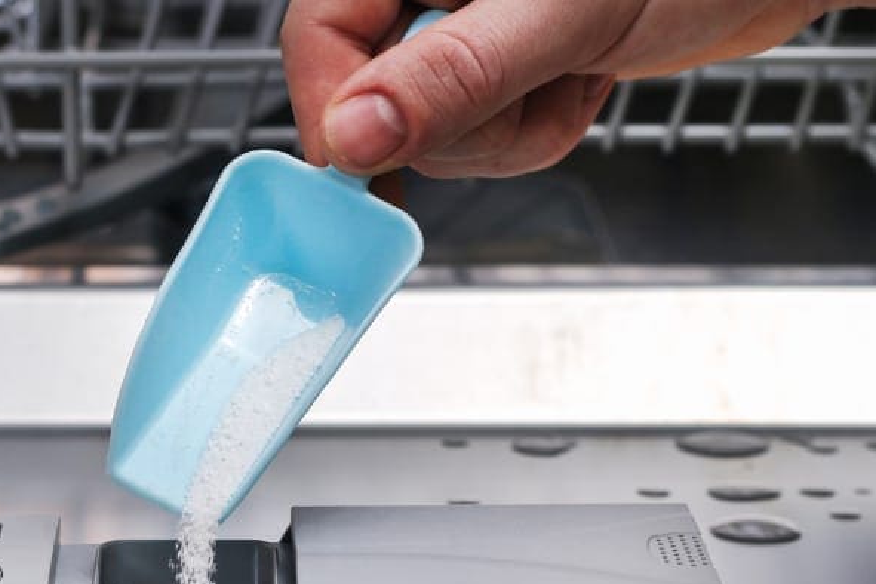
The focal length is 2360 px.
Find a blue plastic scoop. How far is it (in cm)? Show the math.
Location: (254, 309)
Edge pixels: (125, 482), (440, 15)
Size in pixels = sqrt((440 - 125)^2 + (482 - 15)^2) = 563 px
Real size: about 13.2 cm
Distance from the camera = focal length * real size / size in pixels = 2360 * 13.2 / 563 = 55.3 cm
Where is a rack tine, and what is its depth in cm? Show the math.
Location: (813, 85)
Edge pixels: (793, 150), (833, 12)
Size in pixels = sqrt((833 - 793)^2 + (150 - 12)^2) = 144 px
Real size: about 4.3 cm
Distance from the camera = focal length * real size / size in pixels = 2360 * 4.3 / 144 = 70.5 cm
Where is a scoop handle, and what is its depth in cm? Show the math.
Location: (406, 36)
Edge pixels: (346, 184), (430, 9)
Size in pixels = sqrt((430 - 346)^2 + (184 - 9)^2) = 194 px
Real size: about 4.6 cm
Distance from the camera = focal length * real size / size in pixels = 2360 * 4.6 / 194 = 56.0 cm
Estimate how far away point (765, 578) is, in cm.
58.1
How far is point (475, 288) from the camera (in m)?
0.684
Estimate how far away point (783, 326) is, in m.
0.670
